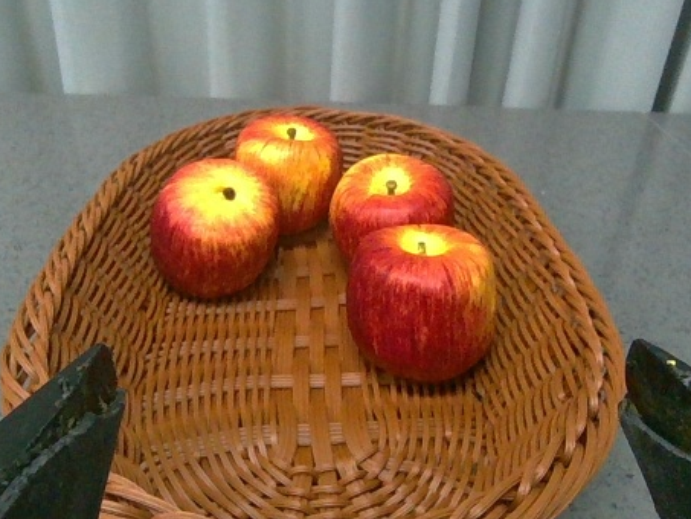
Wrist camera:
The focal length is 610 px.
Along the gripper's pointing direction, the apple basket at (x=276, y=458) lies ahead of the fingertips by 3.5 in.
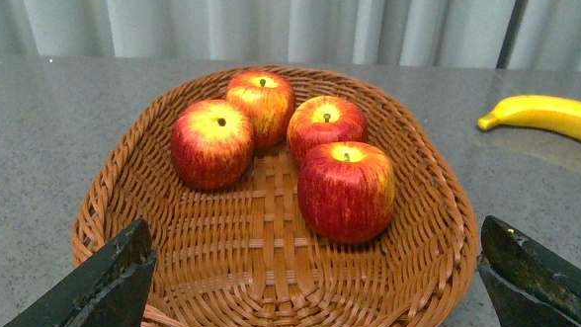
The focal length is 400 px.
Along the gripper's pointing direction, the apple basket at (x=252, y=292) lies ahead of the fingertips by 3.5 in.
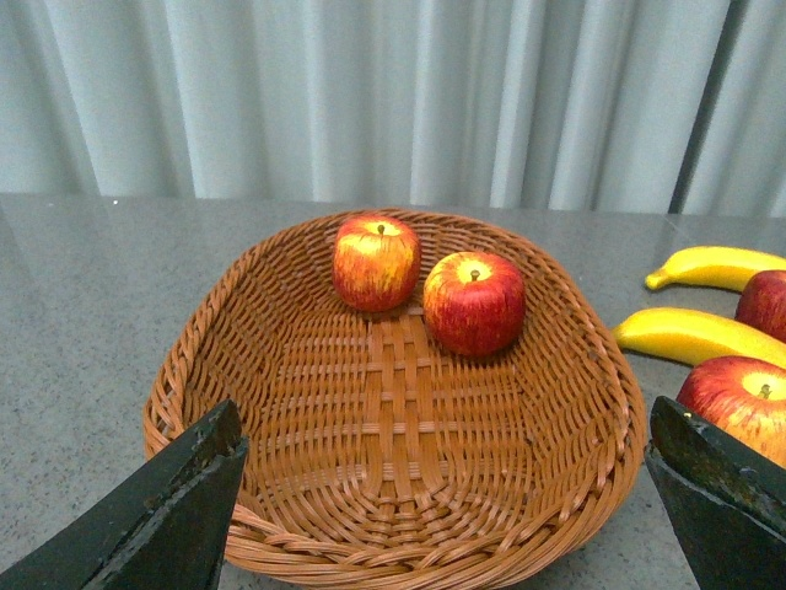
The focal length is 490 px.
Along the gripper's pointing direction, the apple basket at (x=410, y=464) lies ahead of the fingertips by 4.2 in.
